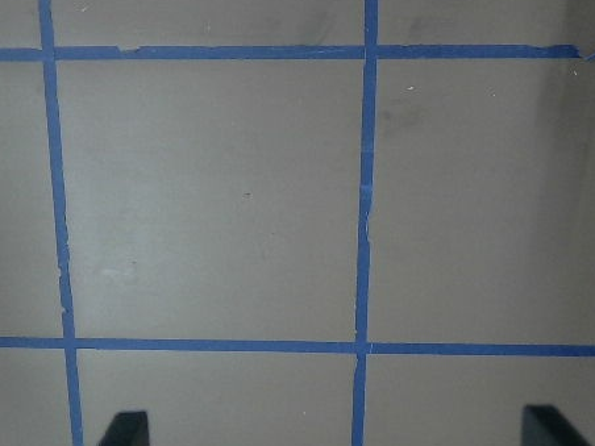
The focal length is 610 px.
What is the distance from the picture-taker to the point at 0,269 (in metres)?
0.51

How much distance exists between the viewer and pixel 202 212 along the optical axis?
48.8cm

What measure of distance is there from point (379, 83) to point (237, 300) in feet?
0.69

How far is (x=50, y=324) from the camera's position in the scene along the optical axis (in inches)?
20.36

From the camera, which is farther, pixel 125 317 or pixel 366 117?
pixel 125 317

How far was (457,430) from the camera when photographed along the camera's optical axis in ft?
1.74

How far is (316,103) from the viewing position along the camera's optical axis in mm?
464

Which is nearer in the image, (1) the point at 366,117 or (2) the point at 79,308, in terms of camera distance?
(1) the point at 366,117

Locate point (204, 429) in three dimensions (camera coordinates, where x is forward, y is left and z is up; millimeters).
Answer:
(539, 81, -180)

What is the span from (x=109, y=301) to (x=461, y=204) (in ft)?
0.98

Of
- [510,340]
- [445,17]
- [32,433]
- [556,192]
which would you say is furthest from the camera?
[32,433]

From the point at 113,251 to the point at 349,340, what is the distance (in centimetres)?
20.8

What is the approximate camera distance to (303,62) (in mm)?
456

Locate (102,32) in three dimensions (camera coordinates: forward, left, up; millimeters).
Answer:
(454, 148, 145)

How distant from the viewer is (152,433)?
541 millimetres

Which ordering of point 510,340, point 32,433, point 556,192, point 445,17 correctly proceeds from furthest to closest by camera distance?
point 32,433, point 510,340, point 556,192, point 445,17

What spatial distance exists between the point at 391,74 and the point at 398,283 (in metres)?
0.17

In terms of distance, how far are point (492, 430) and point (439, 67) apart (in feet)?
1.02

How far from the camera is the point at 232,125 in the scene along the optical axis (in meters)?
0.47

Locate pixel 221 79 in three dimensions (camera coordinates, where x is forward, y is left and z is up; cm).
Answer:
(46.1, 5.8, 11.0)

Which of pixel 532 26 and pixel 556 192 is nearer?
pixel 532 26

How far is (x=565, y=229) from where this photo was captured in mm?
483

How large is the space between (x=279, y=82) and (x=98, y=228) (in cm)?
18.9
